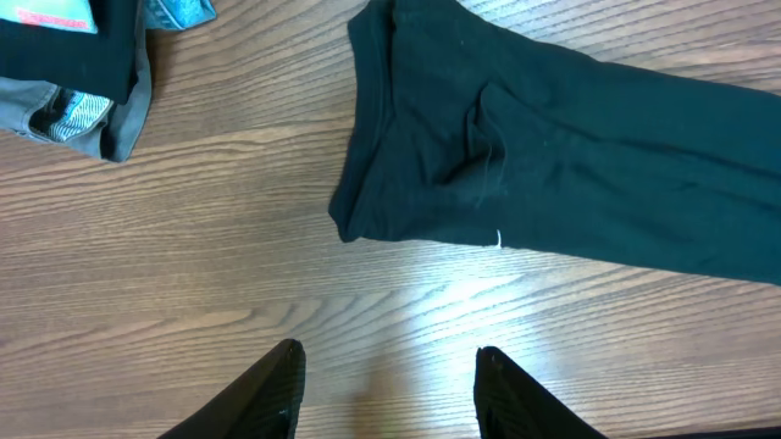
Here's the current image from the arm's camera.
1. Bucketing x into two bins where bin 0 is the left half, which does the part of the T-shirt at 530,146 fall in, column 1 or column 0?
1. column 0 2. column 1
2. column 1
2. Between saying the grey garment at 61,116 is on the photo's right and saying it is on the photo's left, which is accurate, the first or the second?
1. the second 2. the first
1. the second
